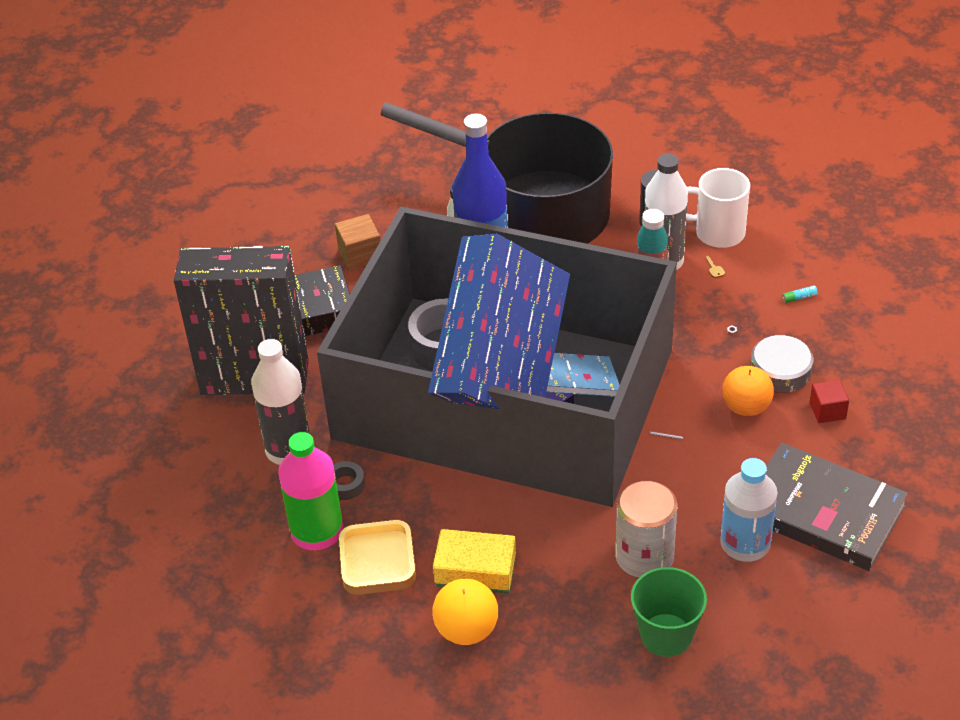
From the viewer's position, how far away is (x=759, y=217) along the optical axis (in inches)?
102.04

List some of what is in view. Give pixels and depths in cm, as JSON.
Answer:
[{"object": "pot", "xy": [543, 169], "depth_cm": 268.2}, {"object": "bottle", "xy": [278, 400], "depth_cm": 219.1}]

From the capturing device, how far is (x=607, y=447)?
2.128 m

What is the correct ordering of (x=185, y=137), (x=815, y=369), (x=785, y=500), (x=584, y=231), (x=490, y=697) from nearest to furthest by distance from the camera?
(x=490, y=697) < (x=785, y=500) < (x=815, y=369) < (x=584, y=231) < (x=185, y=137)

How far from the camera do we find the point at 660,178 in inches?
94.89

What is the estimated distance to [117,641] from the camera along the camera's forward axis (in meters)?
2.093

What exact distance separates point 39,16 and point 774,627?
1.789m

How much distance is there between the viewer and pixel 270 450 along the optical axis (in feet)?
7.448

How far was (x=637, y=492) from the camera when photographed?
2.082m

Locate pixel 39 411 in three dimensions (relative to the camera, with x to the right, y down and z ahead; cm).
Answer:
(-61.7, 7.2, 237.1)

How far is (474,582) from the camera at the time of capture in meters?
2.050

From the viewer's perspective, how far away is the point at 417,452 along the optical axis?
226.7cm

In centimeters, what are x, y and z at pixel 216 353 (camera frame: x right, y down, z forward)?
(-36.1, -0.9, 231.8)

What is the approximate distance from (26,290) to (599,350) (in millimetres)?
868

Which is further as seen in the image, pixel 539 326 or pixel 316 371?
pixel 316 371

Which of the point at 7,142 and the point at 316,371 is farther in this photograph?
the point at 7,142

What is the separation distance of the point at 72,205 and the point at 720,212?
1.017 metres

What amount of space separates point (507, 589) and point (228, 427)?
482mm
